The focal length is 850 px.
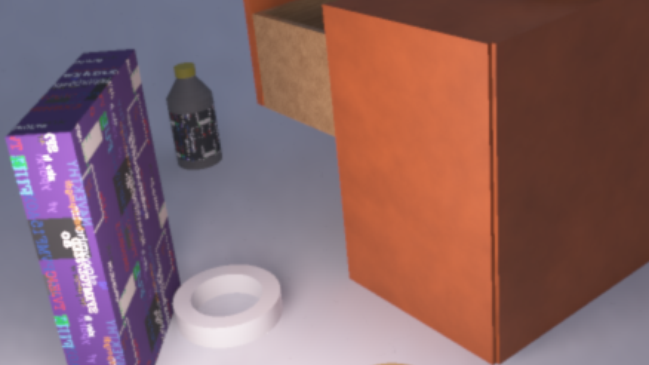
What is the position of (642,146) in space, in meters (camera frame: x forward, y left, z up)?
(0.844, -0.307, 0.036)

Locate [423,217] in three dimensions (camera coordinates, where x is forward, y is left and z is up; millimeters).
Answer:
(802, -91, -32)

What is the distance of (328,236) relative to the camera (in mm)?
1028

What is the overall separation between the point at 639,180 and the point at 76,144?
0.543 metres

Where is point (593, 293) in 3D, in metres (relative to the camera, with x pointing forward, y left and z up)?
(0.870, -0.266, -0.109)

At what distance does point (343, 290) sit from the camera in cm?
92.8

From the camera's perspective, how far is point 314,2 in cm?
97.7

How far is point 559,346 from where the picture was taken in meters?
0.818

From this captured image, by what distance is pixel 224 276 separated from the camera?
0.931 meters

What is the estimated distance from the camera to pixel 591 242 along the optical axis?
2.753 feet

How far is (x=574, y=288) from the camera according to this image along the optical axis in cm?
84.4

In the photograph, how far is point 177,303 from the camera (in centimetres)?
89.1

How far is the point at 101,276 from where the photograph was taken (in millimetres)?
711
